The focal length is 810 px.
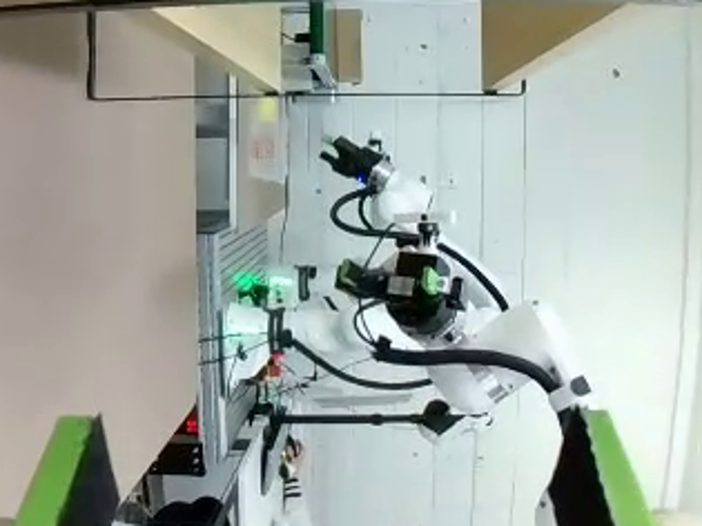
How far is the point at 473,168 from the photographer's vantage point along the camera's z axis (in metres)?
3.567

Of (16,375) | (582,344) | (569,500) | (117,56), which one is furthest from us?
(582,344)

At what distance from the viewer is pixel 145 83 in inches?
31.29

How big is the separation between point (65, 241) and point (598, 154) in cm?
321.6

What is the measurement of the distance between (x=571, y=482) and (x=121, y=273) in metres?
0.656

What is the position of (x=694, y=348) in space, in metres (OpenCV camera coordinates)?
(1.566, 0.408, 3.457)

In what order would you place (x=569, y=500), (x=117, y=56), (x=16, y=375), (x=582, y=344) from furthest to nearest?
(x=582, y=344) → (x=117, y=56) → (x=16, y=375) → (x=569, y=500)

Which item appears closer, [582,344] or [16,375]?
[16,375]

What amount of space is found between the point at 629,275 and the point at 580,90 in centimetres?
85.8

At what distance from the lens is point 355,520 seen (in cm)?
381.5

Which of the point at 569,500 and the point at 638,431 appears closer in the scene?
the point at 569,500

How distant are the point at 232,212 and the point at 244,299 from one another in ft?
1.423

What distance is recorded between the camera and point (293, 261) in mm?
3363

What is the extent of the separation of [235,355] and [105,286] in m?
1.314

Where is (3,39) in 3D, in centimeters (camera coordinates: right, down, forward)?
(-22.2, -14.2, 47.0)

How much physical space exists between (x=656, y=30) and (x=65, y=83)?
334.7cm

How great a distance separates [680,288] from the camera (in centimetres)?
349.6

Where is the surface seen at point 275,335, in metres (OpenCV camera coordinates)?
(-0.189, 0.184, 2.026)

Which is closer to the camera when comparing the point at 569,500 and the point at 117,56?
the point at 569,500

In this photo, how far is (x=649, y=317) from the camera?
11.582ft

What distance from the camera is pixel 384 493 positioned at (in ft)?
12.415

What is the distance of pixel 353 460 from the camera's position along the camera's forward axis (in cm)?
378.0

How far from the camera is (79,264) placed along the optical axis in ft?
2.053
